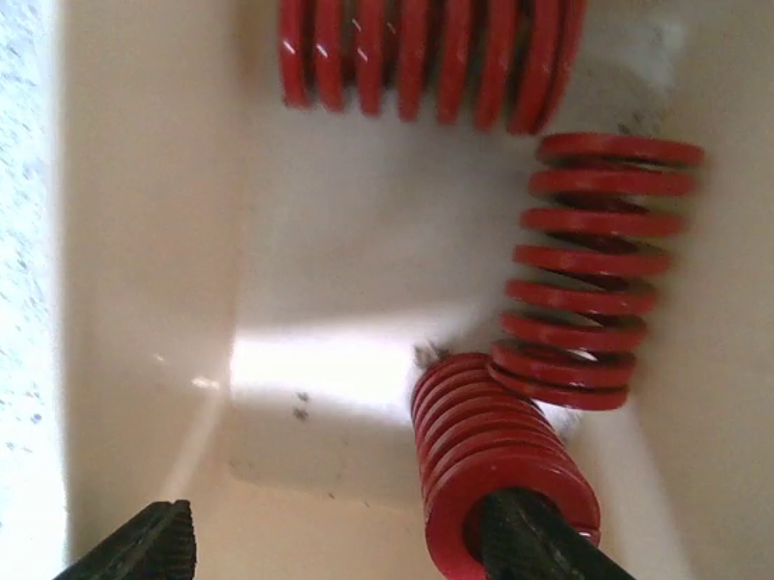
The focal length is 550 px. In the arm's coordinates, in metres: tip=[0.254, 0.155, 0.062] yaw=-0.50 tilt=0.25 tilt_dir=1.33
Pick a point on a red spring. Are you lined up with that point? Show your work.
Red spring: at (411, 45)
Spot straight below the gripper: (341, 417)
Error right in the picture ≈ 0.014 m
Error up in the picture ≈ 0.081 m
Picture right, in the arm's axes = (cos(yaw), sin(yaw)) = (cos(-0.50), sin(-0.50)) = (0.878, -0.479)
Picture up, in the arm's axes = (-sin(yaw), cos(yaw)) = (0.479, 0.878)
Move = error right * picture right + error up * picture up = 0.014 * (0.878, -0.479) + 0.081 * (0.479, 0.878) = (0.051, 0.064) m
New position = tip + move = (0.254, 0.155) + (0.051, 0.064) = (0.305, 0.219) m
Length of the move = sqrt(0.051^2 + 0.064^2) = 0.082 m
Lined up (within 0.02 m)? 0.082 >= 0.02, so no
